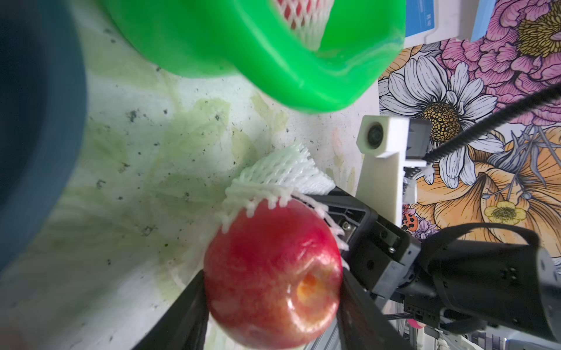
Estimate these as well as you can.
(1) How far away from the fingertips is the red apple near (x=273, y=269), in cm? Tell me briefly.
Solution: From the fingertips, the distance to the red apple near (x=273, y=269) comes to 2.8 cm.
